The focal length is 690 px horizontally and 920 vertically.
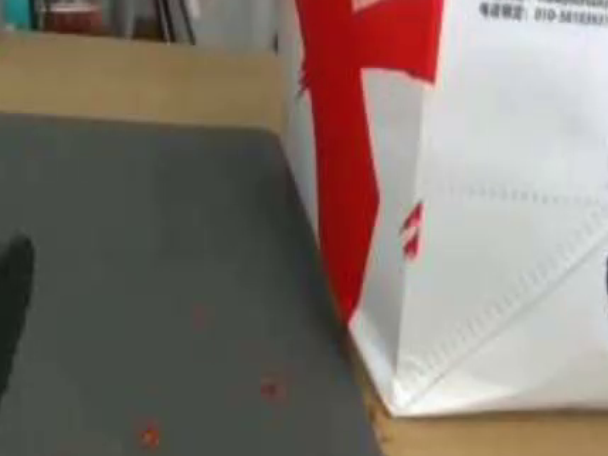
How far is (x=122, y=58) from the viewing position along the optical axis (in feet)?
2.551

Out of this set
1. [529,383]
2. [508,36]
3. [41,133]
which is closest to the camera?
[508,36]

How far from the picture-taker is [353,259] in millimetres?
353

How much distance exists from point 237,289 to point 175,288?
0.124 feet

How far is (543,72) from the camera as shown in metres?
0.298

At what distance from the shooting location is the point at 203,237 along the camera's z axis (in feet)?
1.531

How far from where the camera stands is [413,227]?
1.037 ft

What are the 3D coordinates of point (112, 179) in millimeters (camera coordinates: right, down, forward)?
(-146, -28, 518)

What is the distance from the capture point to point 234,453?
1.007ft

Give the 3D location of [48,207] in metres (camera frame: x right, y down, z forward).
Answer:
(-0.178, -0.011, 0.470)

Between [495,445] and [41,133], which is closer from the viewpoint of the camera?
[495,445]

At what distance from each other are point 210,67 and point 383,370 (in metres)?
0.512

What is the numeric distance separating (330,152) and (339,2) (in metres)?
0.058

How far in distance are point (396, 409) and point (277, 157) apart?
291mm

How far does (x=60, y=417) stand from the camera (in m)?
0.308

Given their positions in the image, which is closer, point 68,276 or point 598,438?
point 598,438

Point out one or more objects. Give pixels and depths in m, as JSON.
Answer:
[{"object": "bag", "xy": [546, 77], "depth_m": 0.298}]

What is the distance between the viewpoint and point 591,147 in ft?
1.010
